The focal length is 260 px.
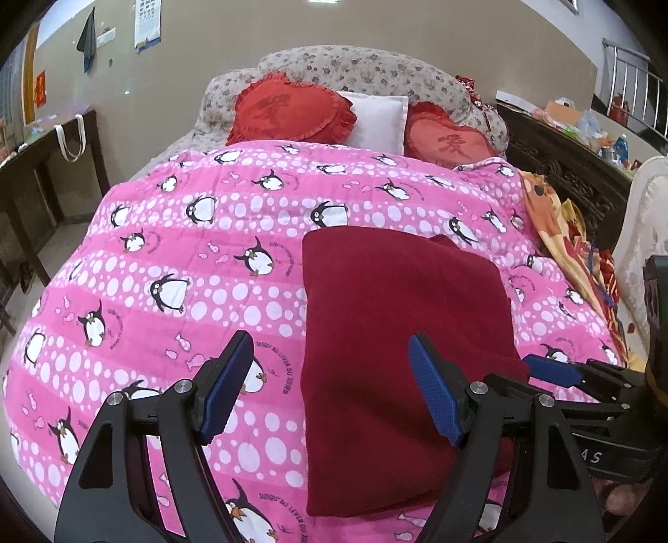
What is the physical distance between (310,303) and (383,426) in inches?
4.49

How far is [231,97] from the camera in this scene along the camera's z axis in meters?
0.744

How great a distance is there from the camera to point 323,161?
44.4 cm

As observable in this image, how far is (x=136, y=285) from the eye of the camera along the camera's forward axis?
0.798ft

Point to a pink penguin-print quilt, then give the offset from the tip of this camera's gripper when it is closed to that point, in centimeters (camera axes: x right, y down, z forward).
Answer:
(187, 259), offset (-17.8, -5.2, 15.5)

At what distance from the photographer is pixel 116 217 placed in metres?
0.331

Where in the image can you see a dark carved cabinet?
(564, 166)

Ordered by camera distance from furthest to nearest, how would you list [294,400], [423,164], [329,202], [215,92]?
[215,92] > [423,164] > [329,202] > [294,400]

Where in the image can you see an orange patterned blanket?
(559, 234)

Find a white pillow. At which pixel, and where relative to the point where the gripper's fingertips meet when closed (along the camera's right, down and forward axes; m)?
[379,117], offset (0.163, -0.552, 0.601)

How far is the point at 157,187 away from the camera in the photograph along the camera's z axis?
352 mm

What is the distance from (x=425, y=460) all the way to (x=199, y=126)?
1153 millimetres

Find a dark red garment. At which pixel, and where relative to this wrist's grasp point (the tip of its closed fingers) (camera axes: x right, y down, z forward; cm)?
[401,333], offset (5.0, 0.8, 4.3)

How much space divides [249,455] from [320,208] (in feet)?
0.971

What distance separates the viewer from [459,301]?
0.654 ft

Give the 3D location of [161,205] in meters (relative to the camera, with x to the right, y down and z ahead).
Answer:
(-0.265, -0.106, 0.330)

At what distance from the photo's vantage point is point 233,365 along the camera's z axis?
90 millimetres

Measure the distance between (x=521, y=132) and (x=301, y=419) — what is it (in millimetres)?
1486

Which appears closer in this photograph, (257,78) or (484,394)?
(484,394)

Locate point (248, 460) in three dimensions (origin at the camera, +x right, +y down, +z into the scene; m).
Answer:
(-0.064, 0.144, 0.153)

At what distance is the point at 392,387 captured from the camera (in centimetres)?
14.9

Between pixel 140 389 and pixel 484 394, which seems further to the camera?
pixel 140 389
